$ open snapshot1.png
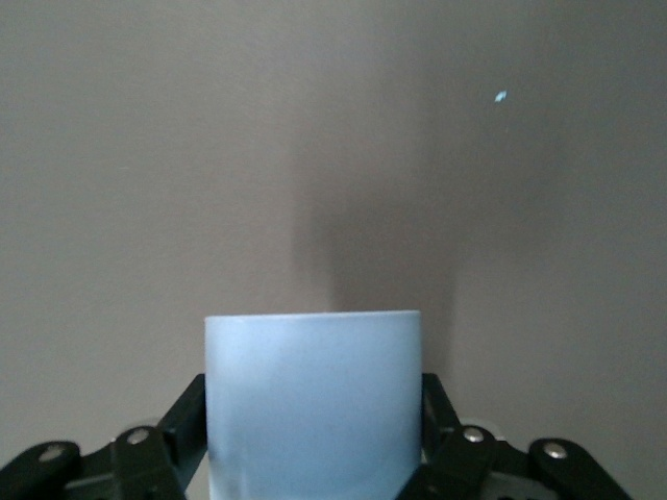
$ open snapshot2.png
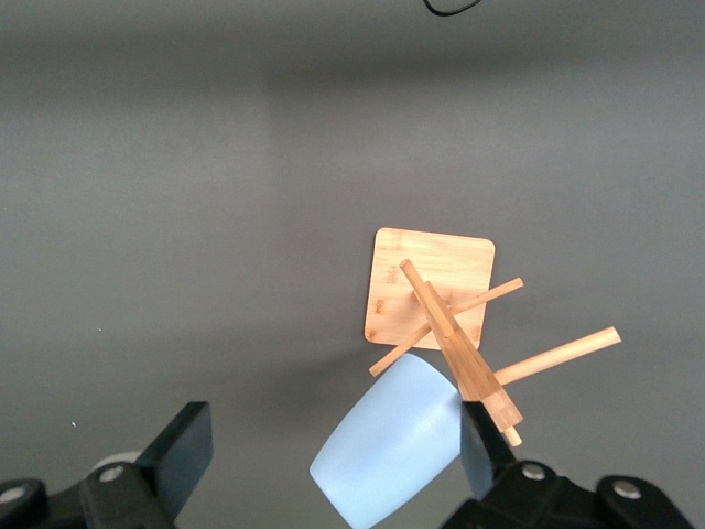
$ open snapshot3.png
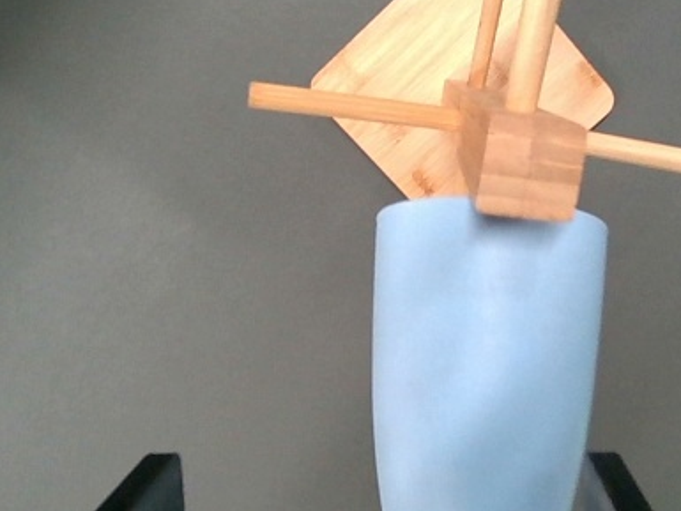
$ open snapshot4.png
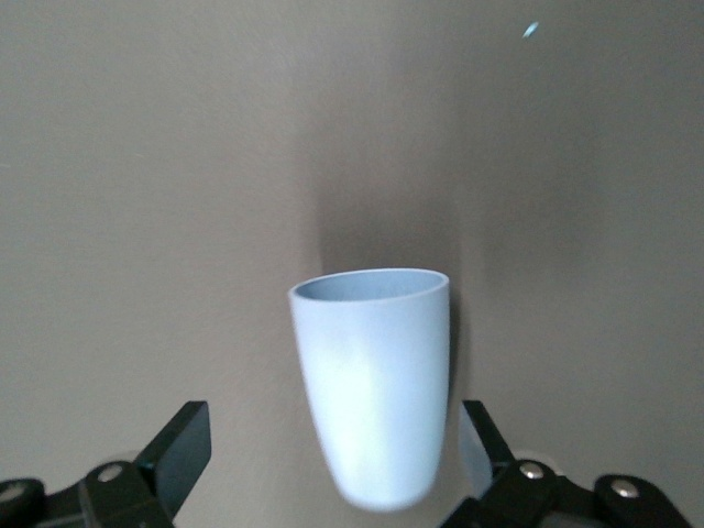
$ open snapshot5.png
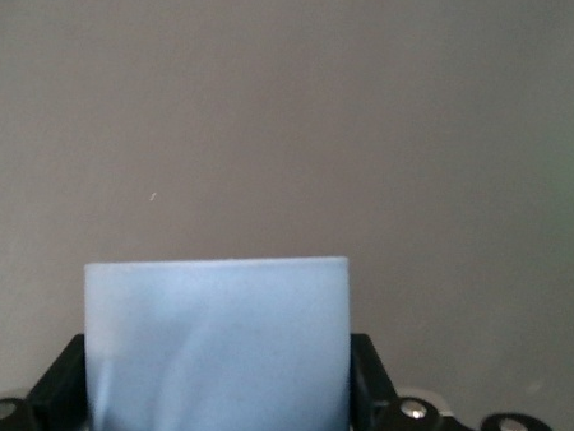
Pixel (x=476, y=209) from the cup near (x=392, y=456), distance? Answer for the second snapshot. Measured in 3D, the distance from pixel (x=476, y=209) to the cup near (x=392, y=456) is 396 mm.
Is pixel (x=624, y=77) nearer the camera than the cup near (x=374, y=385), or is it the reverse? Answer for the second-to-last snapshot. Of pixel (x=624, y=77) and the cup near (x=374, y=385), the shallower in depth is the cup near (x=374, y=385).
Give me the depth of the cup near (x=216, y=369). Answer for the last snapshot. The distance from the camera to the cup near (x=216, y=369) is 115 mm.
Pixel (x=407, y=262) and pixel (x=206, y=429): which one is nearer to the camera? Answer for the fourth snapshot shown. In the depth comparison of pixel (x=407, y=262) and pixel (x=206, y=429), the closer one is pixel (x=206, y=429).
